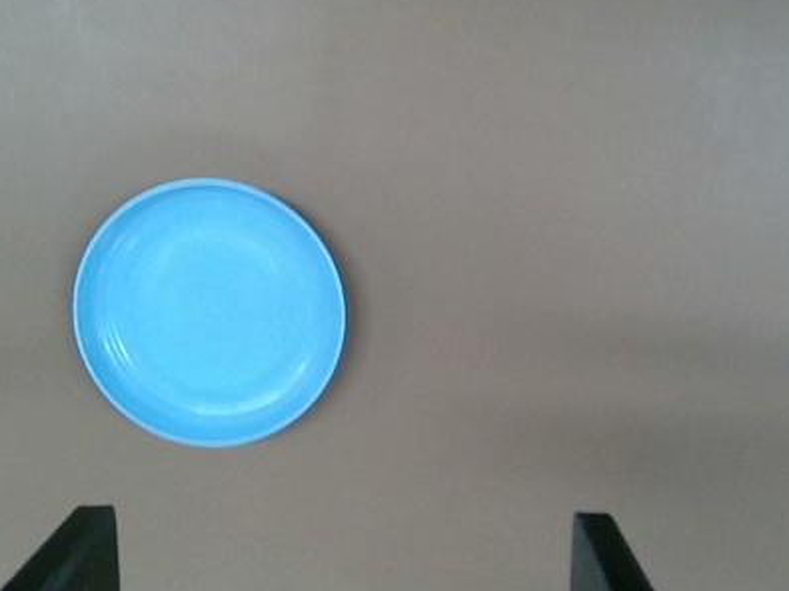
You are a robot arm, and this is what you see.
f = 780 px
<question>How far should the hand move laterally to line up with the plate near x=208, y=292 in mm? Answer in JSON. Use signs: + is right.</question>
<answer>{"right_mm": -129}</answer>
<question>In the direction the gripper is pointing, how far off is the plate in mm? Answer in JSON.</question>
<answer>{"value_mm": 411}</answer>
